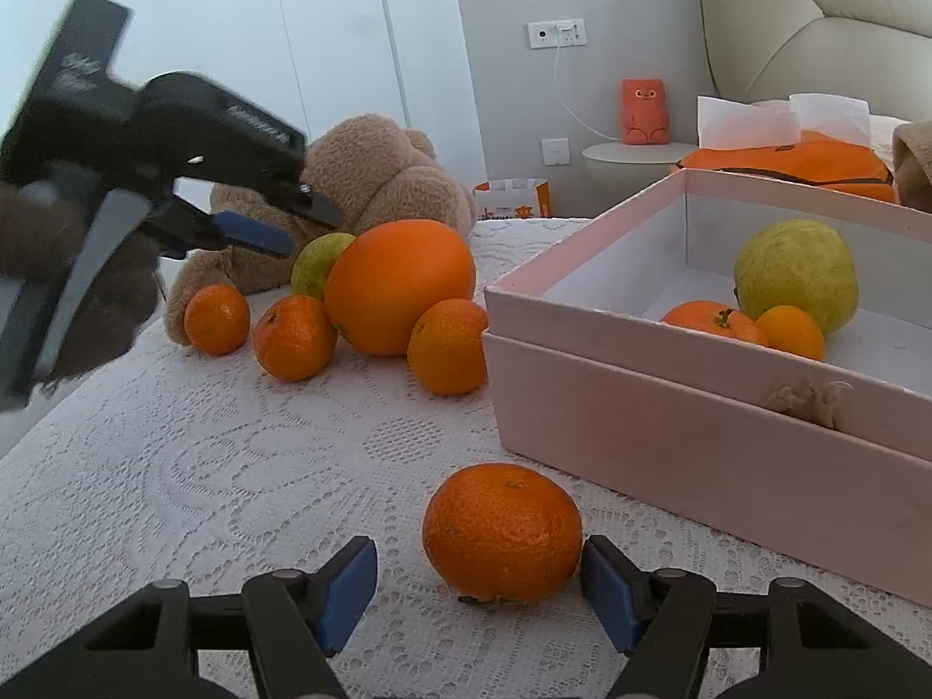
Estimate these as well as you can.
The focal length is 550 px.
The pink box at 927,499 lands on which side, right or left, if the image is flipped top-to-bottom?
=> right
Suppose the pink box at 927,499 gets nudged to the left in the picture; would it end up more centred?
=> yes
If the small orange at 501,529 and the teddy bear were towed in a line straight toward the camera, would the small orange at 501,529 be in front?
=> yes
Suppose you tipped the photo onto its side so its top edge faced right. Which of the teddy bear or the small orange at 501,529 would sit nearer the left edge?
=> the small orange
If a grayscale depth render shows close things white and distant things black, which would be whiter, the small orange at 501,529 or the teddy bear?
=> the small orange
